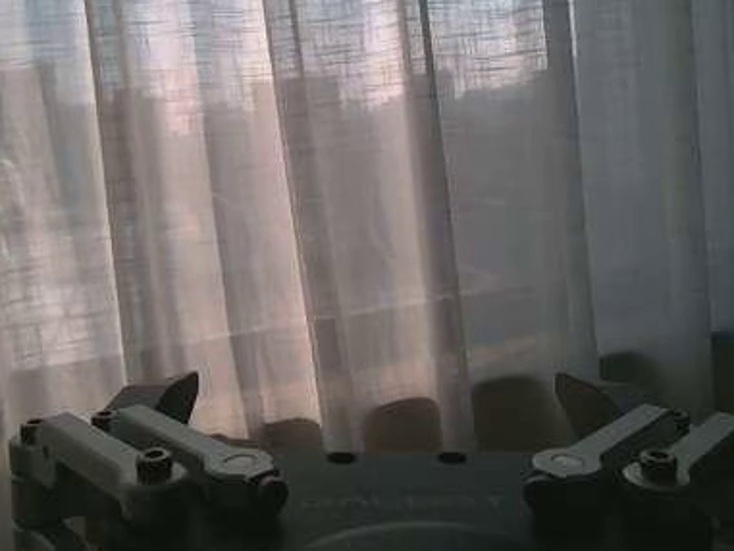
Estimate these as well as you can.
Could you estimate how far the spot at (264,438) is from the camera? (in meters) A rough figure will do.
0.93

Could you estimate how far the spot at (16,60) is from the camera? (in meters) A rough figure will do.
0.79

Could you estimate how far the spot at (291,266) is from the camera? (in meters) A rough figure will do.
0.89

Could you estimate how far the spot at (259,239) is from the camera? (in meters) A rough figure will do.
0.88

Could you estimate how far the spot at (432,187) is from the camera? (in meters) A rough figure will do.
0.87

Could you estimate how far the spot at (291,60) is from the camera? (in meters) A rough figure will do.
0.82

